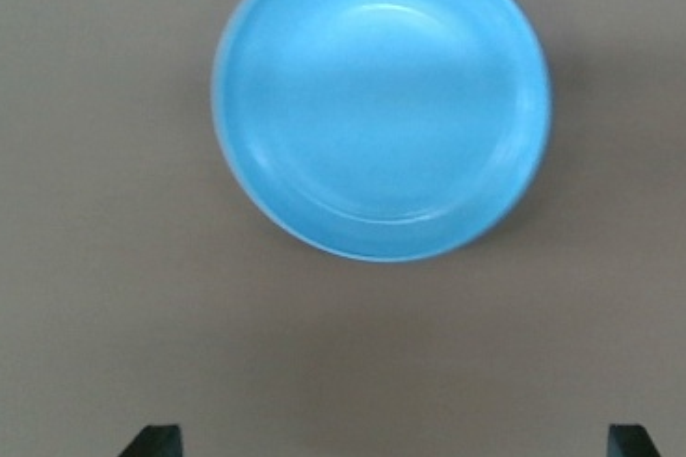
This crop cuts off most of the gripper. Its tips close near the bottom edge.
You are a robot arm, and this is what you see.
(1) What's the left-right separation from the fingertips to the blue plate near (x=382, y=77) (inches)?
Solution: Should be 1.1 in to the left.
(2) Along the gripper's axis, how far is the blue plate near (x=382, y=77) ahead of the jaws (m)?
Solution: 0.284 m or so.
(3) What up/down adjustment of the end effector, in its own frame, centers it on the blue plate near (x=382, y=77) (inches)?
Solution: The gripper should go 3.7 in up.
